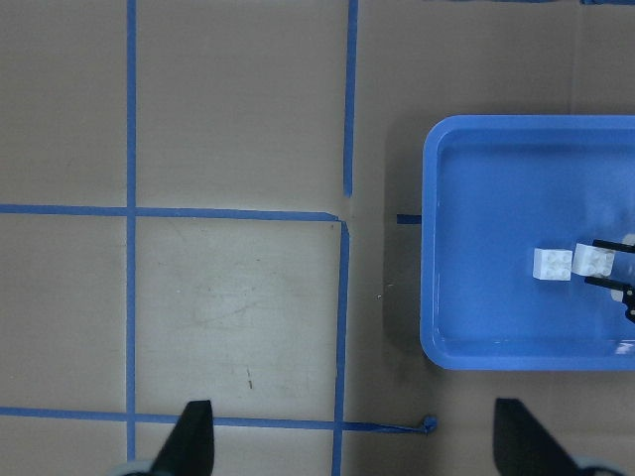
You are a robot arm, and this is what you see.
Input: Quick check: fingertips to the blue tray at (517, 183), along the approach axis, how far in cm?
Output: 34.7 centimeters.
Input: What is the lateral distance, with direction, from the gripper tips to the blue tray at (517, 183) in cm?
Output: 20.1 centimeters right.
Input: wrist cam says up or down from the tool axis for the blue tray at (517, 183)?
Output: Up.
